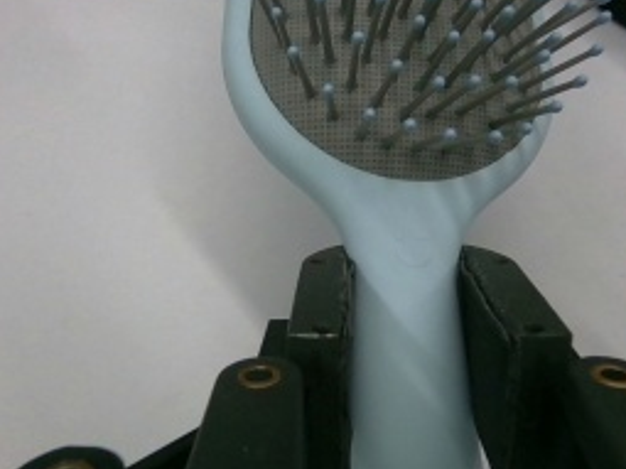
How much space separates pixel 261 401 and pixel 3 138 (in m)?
0.158

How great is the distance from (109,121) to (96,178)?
22mm

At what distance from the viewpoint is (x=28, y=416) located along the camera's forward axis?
138mm

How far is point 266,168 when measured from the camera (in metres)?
0.174

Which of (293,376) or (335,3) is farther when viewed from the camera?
(335,3)

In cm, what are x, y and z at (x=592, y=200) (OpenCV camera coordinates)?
(9.1, -1.1, 16.6)

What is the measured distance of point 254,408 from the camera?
0.062 meters

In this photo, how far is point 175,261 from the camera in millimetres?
158

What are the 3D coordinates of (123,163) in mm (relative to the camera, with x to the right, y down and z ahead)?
(-59, -22, 175)

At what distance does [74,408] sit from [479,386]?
10.6cm

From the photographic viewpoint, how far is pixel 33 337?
0.148 m

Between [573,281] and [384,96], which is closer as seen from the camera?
[384,96]

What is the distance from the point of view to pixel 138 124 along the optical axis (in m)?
0.183

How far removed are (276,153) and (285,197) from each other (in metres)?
0.068

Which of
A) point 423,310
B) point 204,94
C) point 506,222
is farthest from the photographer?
point 204,94

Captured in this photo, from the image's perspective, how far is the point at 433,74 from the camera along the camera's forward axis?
9.5 centimetres

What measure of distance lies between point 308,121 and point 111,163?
99 mm

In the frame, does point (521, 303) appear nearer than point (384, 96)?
Yes

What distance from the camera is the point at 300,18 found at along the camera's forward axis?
0.100 m

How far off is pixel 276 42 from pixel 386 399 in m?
0.066

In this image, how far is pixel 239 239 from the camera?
0.530 ft

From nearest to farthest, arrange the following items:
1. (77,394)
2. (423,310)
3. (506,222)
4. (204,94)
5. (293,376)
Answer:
(293,376) < (423,310) < (77,394) < (506,222) < (204,94)

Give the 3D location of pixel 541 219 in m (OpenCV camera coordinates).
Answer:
(0.072, -0.005, 0.163)
